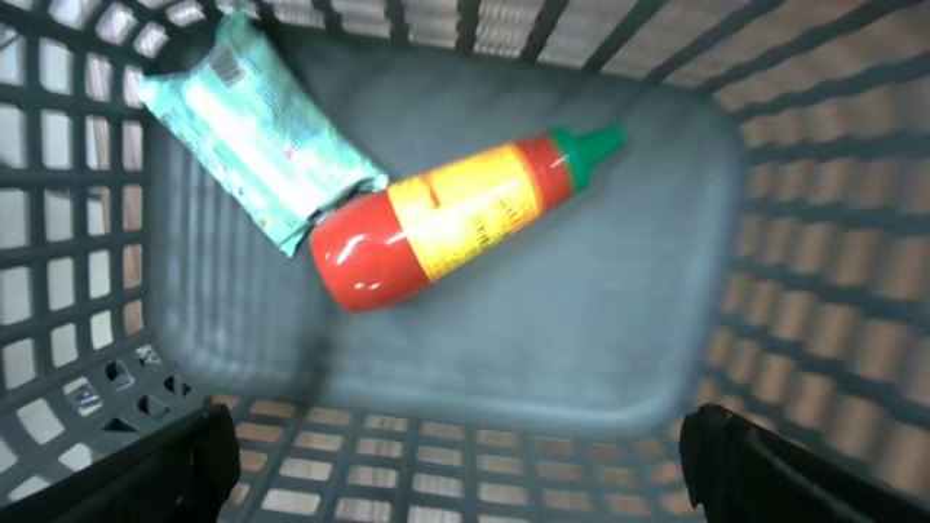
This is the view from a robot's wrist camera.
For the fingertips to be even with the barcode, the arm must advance eight inches.
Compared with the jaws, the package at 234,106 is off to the left.
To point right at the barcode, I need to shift five inches left and two inches up.
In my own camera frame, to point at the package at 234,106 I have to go up.
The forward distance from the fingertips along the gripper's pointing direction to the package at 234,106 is eight inches.
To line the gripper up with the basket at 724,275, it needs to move six inches right.
